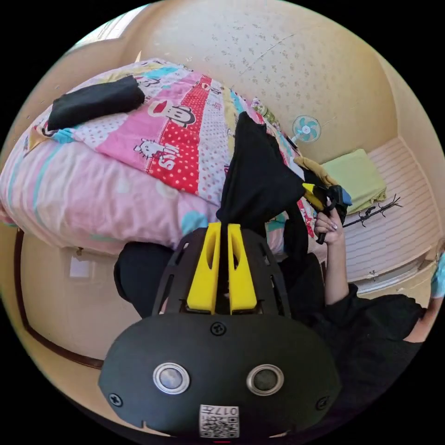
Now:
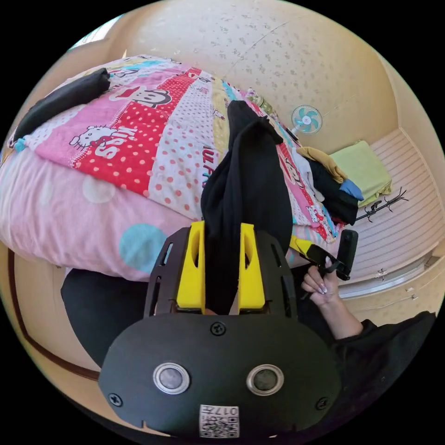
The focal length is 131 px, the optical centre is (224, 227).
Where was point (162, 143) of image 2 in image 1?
[200, 161]
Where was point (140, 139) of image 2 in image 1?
[184, 157]
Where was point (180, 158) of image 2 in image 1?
[212, 173]
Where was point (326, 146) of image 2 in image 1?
[323, 154]
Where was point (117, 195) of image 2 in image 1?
[178, 195]
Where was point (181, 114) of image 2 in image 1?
[205, 134]
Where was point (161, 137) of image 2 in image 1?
[198, 157]
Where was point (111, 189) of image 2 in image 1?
[175, 190]
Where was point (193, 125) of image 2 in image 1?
[216, 146]
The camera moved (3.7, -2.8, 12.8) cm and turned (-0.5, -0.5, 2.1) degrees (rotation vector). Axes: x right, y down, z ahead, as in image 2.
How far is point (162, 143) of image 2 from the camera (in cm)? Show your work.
Match in image 1: (200, 161)
Lens distortion: too large to triangulate
Depth ≈ 17.6 cm
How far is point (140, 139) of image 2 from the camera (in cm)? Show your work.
Match in image 1: (184, 157)
Lens distortion: too large to triangulate
Depth ≈ 15.8 cm
